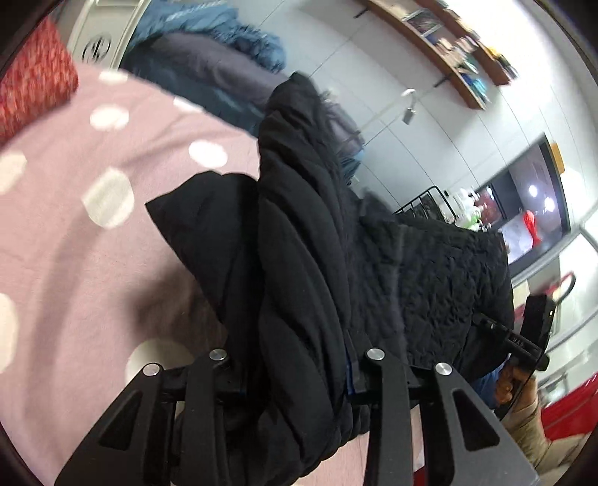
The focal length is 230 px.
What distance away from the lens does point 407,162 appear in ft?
4.39

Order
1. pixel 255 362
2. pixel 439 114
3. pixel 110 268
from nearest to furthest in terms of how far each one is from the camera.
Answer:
1. pixel 255 362
2. pixel 110 268
3. pixel 439 114

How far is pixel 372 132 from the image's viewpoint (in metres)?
1.31

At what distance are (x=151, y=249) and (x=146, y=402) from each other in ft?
0.59

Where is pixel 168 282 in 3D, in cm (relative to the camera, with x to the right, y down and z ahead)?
(-12.2, 3.0, 19.0)

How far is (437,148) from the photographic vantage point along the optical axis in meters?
1.20

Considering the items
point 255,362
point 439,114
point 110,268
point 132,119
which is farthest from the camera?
point 439,114

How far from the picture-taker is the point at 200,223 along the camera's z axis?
0.319ft

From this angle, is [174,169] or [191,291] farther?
[174,169]

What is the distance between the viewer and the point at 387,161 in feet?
4.55

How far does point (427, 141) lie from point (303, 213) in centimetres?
157.2

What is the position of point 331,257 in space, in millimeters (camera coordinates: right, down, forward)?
(14, 2, 93)

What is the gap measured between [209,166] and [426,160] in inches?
58.11

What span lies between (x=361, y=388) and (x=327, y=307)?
0.03 metres

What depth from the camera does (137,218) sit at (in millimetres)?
195

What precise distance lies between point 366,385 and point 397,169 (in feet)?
5.24

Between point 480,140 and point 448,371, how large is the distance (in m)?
1.72

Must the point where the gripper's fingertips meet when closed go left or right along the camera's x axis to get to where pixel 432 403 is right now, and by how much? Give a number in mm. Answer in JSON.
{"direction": "right", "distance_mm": 47}

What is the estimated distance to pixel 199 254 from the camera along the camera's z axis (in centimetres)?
9.5

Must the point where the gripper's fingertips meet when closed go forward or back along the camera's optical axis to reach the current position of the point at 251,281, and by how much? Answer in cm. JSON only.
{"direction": "back", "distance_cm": 3.5}

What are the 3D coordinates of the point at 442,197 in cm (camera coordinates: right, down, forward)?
(83.3, -31.4, 110.8)

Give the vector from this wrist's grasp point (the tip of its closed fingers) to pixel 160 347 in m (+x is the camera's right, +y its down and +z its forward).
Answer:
(-0.115, 0.046, 0.023)

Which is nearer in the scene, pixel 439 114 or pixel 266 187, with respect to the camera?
pixel 266 187

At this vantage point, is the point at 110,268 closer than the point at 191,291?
Yes

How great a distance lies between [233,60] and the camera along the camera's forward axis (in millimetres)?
756

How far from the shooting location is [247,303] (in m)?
0.09

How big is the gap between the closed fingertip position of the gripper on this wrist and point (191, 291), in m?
0.12
